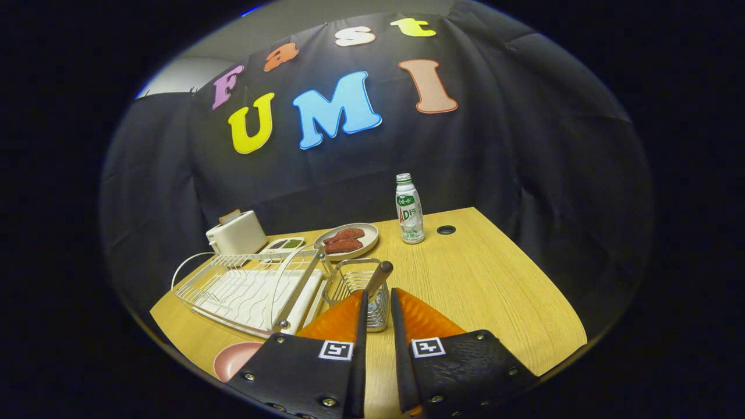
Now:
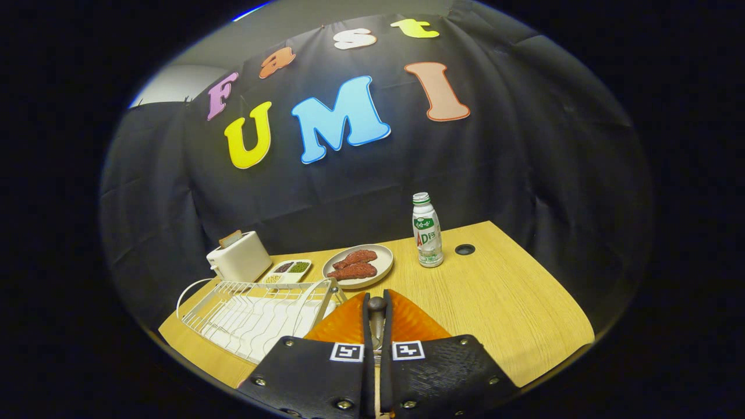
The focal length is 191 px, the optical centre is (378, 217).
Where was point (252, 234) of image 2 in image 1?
[250, 213]
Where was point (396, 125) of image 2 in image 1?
[387, 116]
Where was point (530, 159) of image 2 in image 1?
[517, 151]
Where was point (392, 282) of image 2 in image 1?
[376, 255]
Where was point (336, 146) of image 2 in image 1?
[332, 134]
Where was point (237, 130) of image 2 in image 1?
[241, 118]
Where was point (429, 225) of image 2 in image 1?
[410, 202]
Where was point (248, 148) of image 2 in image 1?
[250, 134]
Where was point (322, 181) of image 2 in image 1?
[317, 165]
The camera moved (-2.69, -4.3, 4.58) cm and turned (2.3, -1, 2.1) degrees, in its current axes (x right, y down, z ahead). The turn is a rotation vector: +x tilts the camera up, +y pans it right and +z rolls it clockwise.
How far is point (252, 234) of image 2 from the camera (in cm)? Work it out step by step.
Match in image 1: (250, 213)
Lens distortion: too large to triangulate
Depth: about 57.1 cm
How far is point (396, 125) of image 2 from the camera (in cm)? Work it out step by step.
Match in image 1: (387, 116)
Lens distortion: too large to triangulate
Depth: about 53.1 cm
